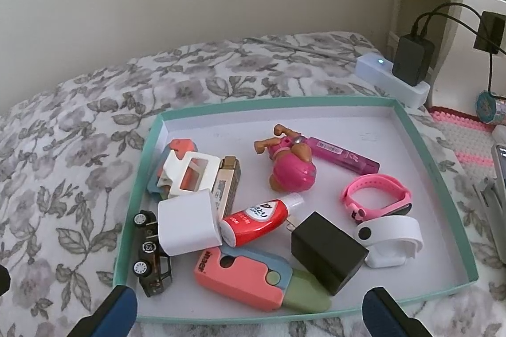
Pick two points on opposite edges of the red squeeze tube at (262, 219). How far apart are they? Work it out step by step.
Actual size ≈ 2.2 cm
Endpoints: (257, 205), (268, 232)
Size in pixels = √((268 − 257)² + (232 − 205)²) = 29 px
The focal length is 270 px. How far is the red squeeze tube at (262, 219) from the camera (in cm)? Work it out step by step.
Depth = focal length × actual size ÷ size in pixels = 270 × 2.2 ÷ 29 = 20.5 cm
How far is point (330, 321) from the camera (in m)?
0.188
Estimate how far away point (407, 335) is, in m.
0.070
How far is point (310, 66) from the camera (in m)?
0.384
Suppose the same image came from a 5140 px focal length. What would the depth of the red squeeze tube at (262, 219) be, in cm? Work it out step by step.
Depth = focal length × actual size ÷ size in pixels = 5140 × 2.2 ÷ 29 = 389.9 cm
